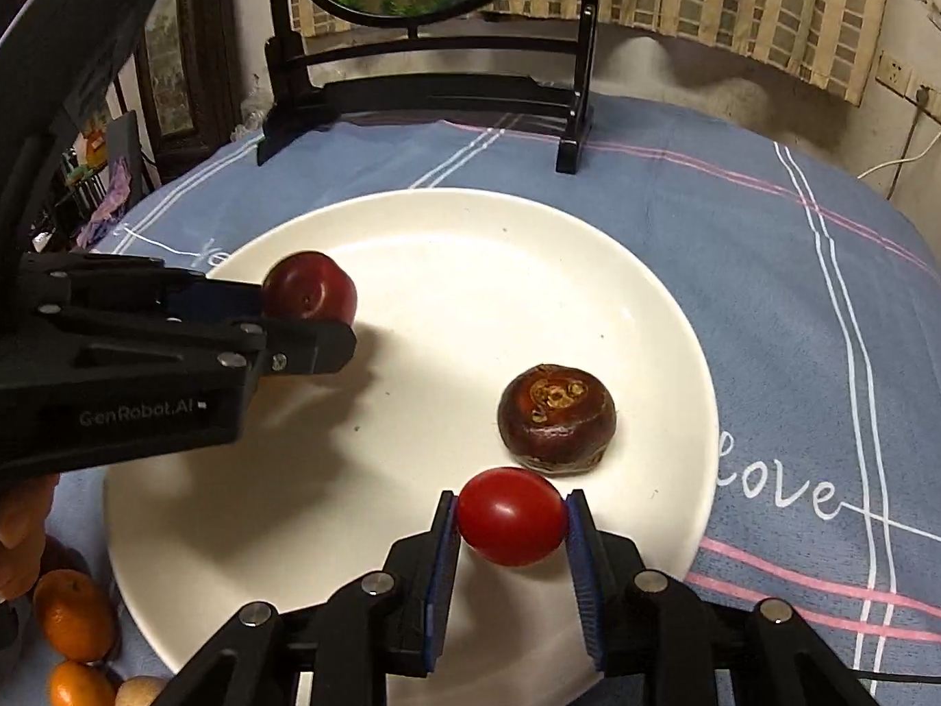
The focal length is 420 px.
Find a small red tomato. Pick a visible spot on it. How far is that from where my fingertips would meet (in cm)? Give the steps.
Where the fingertips would meet: at (519, 512), depth ≈ 12.9 cm
Small red tomato: at (511, 517), depth ≈ 10.3 cm
Forward = object depth − fingertip depth = 10.3 − 12.9 = -2.6 cm
Right of the fingertips ≈ -0.2 cm
Down from the fingertips ≈ -0.6 cm
Distance = √(forward² + right² + down²) = √((-2.6)² + (-0.2)² + (-0.6)²) = 2.7 cm
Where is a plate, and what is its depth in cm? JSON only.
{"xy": [477, 288], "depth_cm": 20.3}
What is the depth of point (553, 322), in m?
0.189
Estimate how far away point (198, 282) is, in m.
0.121
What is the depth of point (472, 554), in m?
0.133
